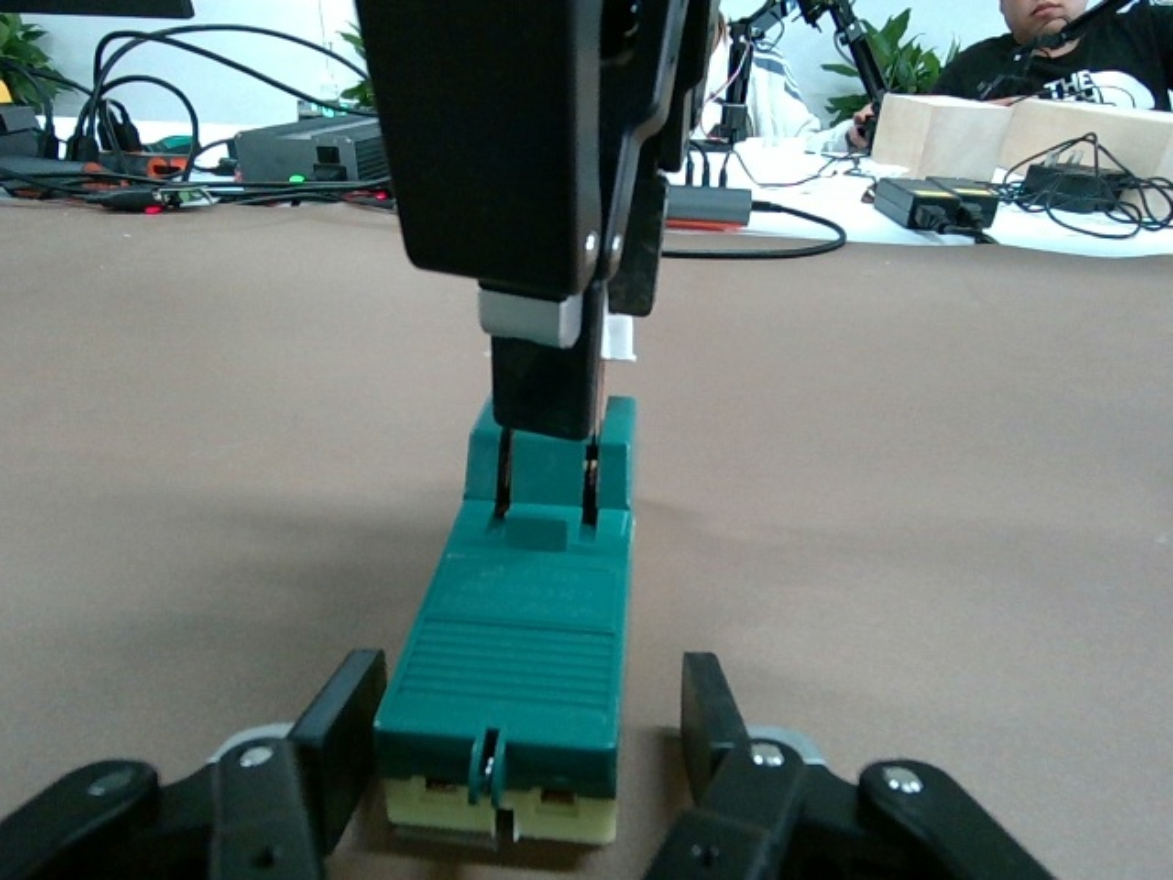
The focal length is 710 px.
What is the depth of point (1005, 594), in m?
0.202
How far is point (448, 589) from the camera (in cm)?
15.3
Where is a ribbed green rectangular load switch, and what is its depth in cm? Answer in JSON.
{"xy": [499, 714], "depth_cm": 12.6}
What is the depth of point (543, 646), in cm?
14.0
